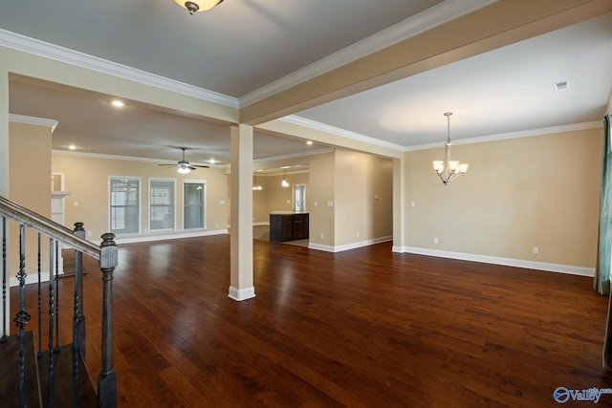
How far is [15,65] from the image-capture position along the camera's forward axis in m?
2.33

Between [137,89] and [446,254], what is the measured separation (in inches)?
265

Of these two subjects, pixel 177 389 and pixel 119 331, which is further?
pixel 119 331

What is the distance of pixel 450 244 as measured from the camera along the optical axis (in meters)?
6.62

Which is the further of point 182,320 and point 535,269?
point 535,269

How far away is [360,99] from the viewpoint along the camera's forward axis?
374 centimetres

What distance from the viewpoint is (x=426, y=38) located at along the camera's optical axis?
6.95ft

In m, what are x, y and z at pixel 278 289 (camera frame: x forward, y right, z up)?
(4.36, -0.42, -1.32)

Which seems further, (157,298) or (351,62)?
(157,298)

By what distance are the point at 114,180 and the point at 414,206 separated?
28.3 feet

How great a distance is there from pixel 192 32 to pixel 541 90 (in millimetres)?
4019

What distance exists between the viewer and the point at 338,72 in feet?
8.80

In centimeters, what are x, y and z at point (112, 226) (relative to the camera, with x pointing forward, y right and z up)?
(852, -580, -69)

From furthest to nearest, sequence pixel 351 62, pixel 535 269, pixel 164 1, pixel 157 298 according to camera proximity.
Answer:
pixel 535 269 > pixel 157 298 > pixel 351 62 > pixel 164 1

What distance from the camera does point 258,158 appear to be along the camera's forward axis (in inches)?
355

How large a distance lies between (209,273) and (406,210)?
501cm

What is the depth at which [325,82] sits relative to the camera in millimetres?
2803

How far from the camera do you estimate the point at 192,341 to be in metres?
2.80

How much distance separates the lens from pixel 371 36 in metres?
2.34

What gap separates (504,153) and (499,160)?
153 millimetres

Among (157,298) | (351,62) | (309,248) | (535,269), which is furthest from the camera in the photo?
(309,248)

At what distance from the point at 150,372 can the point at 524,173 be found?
6784mm

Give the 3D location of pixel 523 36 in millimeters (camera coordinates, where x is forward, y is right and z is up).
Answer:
(1862, 1425, 1096)
